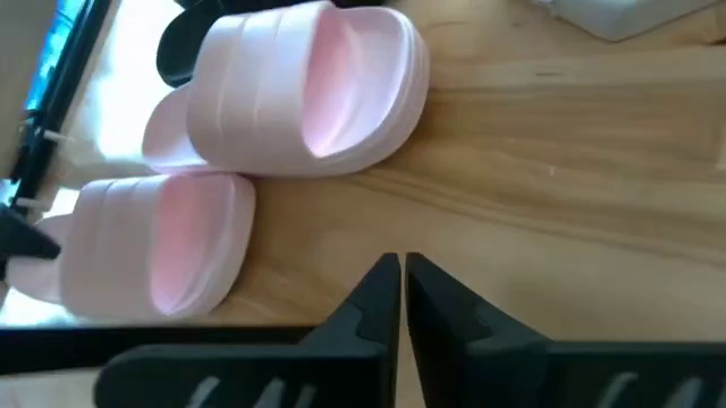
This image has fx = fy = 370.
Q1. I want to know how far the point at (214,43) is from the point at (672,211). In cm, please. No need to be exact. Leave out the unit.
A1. 23

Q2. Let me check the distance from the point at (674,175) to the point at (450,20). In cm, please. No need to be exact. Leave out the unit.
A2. 13

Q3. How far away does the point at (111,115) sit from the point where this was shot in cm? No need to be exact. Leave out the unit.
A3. 46

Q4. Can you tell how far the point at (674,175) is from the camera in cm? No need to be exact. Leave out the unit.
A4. 13

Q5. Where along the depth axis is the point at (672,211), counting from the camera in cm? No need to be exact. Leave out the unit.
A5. 13

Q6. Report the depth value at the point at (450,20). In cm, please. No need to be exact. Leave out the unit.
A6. 20

